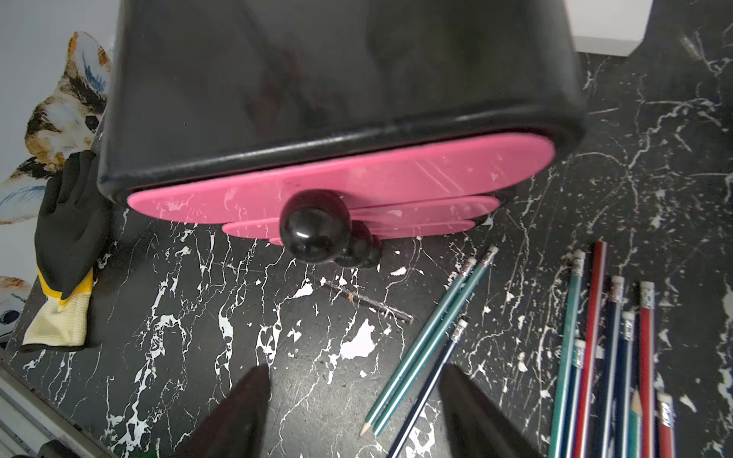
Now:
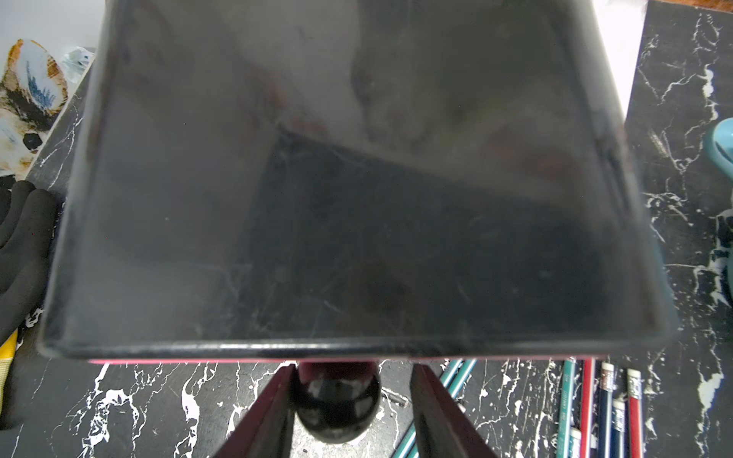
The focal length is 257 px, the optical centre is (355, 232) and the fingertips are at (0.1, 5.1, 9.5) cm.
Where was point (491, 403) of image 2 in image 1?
[494, 318]
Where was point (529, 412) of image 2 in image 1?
[532, 326]
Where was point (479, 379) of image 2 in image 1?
[482, 297]
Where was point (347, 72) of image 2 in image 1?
out of view
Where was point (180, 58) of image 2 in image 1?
out of view
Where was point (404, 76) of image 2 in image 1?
out of view
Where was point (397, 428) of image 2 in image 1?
[403, 342]
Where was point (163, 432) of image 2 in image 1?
[206, 348]
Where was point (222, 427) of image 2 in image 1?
[252, 343]
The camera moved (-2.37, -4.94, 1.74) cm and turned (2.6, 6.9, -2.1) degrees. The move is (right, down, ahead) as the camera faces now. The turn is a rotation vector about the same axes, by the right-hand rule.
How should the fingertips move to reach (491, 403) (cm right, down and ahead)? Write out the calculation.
In image 1: (494, 318)
Lens distortion: small, but non-square pixels can throw off triangulation
Estimated depth ~ 21.5 cm
Right of the camera ~ 11.4 cm
Down from the camera ~ 13.4 cm
From the fingertips = (right, down, depth) - fingertips = (11.4, 13.4, 21.5) - (0.1, 5.1, 9.5) = (11.3, 8.3, 12.0) cm
Would the fingertips close on that exact spot? no
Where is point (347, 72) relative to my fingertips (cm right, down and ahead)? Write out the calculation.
In image 1: out of view, so can't triangulate
Estimated depth ~ 8.1 cm
Right of the camera ~ -0.3 cm
Down from the camera ~ -4.7 cm
From the fingertips = (right, down, depth) - fingertips = (-0.3, -4.7, 8.1) - (0.1, 5.1, 9.5) = (-0.4, -9.8, -1.4) cm
Would the fingertips close on that exact spot? no
